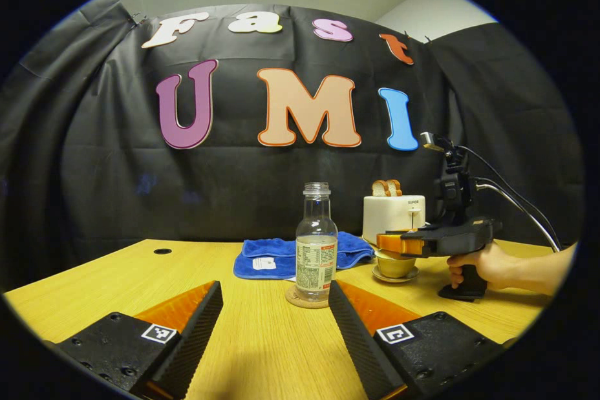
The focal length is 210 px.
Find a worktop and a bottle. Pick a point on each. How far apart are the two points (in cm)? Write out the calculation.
Worktop: at (264, 346), depth ~ 16.8 cm
Bottle: at (315, 245), depth ~ 25.9 cm
Difference across the image ~ 13.0 cm
Depth difference = 25.9 - 16.8 = 9.1 cm
Total distance = sqrt(difference across the image**2 + depth difference**2) = sqrt(13.0**2 + 9.1**2) = 15.9 cm
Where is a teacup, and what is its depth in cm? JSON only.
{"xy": [395, 265], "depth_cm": 28.6}
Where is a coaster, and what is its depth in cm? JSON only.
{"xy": [306, 298], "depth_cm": 27.0}
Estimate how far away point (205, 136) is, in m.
0.58
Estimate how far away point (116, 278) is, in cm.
29.2
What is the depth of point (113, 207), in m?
0.55
